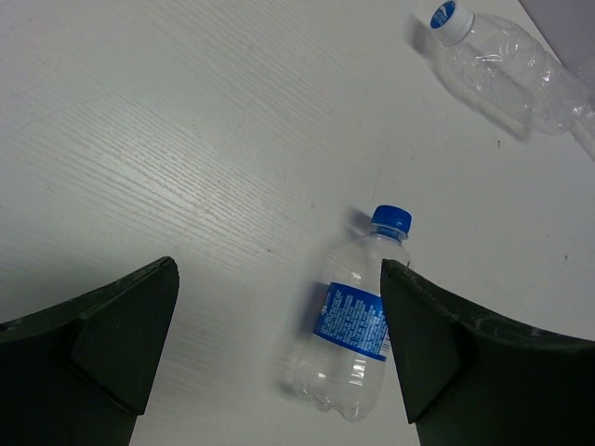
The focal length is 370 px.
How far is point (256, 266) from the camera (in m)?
0.271
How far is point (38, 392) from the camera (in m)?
0.068
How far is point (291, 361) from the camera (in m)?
0.286
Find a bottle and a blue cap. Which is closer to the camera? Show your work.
Bottle: pixel (339, 369), depth ≈ 25.0 cm
Blue cap: pixel (393, 217), depth ≈ 27.6 cm
Comparison: 25.0 < 27.6
Answer: bottle
